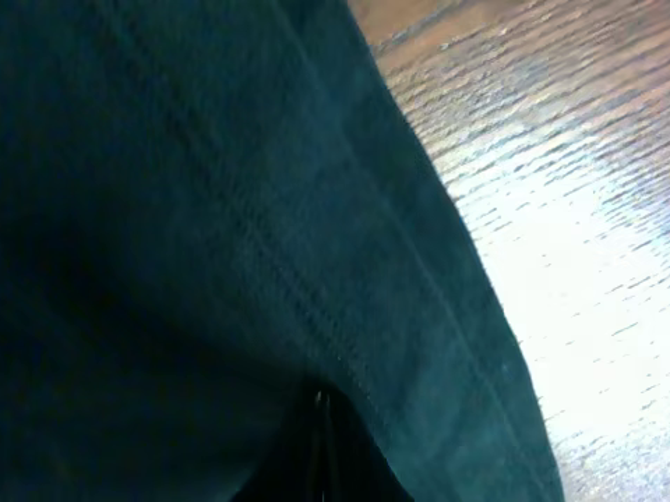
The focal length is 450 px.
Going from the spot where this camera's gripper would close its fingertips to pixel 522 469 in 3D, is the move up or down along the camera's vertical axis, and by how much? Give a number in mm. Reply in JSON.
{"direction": "down", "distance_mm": 20}

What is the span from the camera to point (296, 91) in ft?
0.248

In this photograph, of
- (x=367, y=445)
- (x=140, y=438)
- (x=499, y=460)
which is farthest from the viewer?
(x=499, y=460)

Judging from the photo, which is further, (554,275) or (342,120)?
(554,275)

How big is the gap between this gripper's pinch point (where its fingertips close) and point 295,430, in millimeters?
23

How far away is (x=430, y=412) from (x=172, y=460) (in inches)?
2.21

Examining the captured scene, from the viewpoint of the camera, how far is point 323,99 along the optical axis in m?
0.077

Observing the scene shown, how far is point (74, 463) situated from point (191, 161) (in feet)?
0.217

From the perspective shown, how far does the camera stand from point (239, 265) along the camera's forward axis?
0.083m

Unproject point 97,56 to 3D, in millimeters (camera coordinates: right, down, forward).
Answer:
(-37, -30, 69)

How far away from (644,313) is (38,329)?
0.422 ft

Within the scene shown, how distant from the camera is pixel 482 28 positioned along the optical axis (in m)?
0.081

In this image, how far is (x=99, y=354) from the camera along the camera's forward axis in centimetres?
8.4

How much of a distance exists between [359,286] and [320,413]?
0.025 m

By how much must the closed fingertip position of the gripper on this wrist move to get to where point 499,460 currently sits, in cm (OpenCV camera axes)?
(4.3, 1.6, 1.6)

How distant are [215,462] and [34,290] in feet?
0.164

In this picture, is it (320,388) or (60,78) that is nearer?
(60,78)

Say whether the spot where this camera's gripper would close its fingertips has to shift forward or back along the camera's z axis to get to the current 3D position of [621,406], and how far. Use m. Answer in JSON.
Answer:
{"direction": "forward", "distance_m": 0.020}

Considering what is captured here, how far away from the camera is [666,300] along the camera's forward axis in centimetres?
10.7

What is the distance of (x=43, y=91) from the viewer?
69 mm

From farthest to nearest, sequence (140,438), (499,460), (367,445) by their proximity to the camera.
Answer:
(499,460), (140,438), (367,445)

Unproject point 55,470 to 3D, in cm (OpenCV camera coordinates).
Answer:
(-5.6, 4.4, 8.9)

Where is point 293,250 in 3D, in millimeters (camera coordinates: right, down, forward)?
(-8, 0, 84)

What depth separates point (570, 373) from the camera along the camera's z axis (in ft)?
0.355

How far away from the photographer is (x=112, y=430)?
89mm

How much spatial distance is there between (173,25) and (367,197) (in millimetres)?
43
